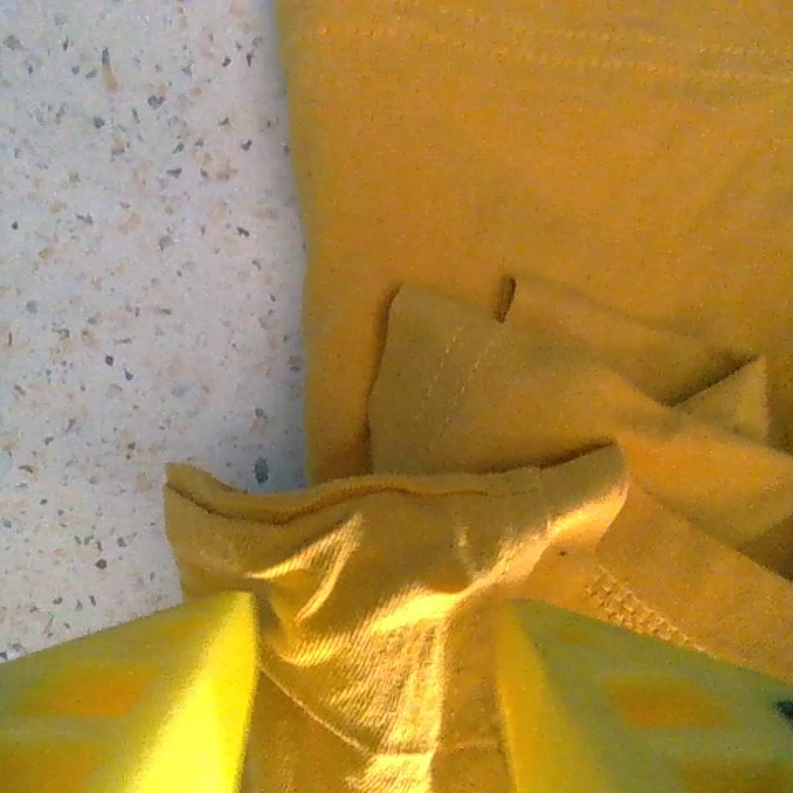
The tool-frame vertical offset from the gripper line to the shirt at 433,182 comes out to 5.0 centimetres up.
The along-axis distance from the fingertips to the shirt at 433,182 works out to 8.3 centimetres.
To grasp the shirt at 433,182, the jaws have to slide right.
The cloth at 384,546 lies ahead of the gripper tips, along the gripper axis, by 2.0 centimetres.
